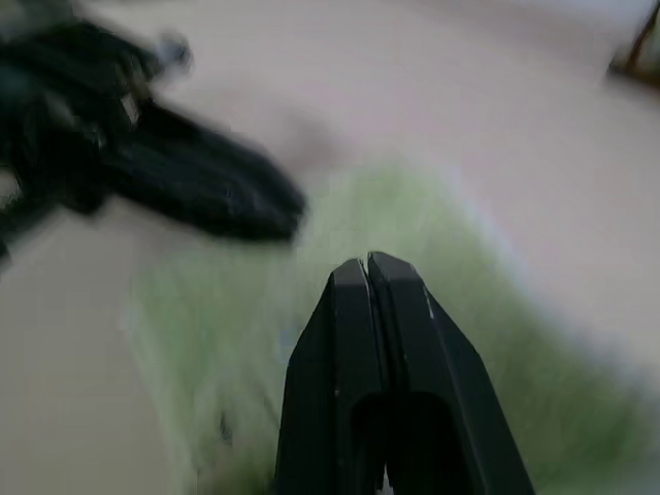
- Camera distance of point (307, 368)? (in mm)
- 65 mm
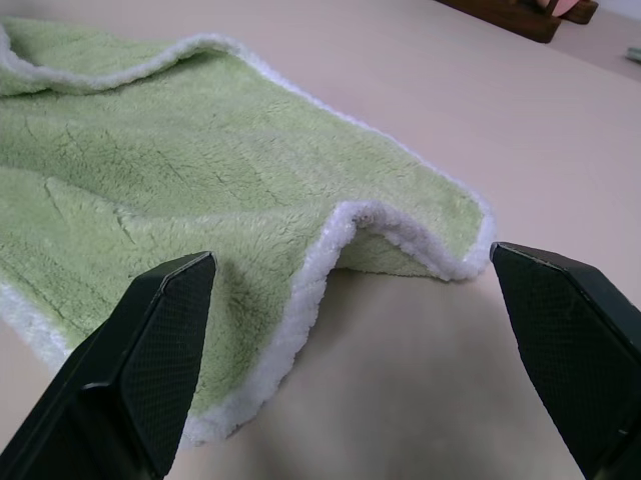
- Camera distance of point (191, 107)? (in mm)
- 200 mm
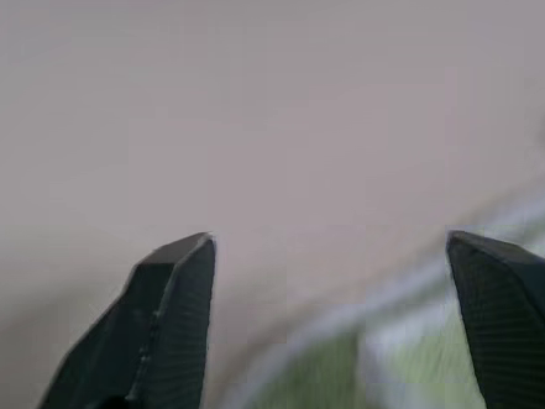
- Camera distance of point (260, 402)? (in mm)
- 134 mm
